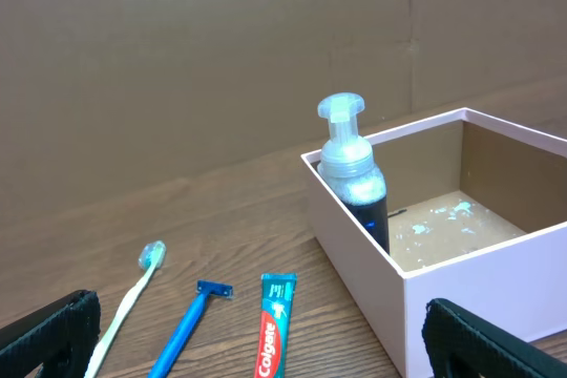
Q: If the items were listed from top to bottom as they appear in the image, would the teal toothpaste tube come after the bottle seen at (349, 171)?
A: yes
Q: Would pulling the box seen at (517, 276) to the left bring it closer to the centre of the photo?
A: yes
Q: If only the right half of the picture were kept, would the part of the box seen at (517, 276) be cropped out?
A: no
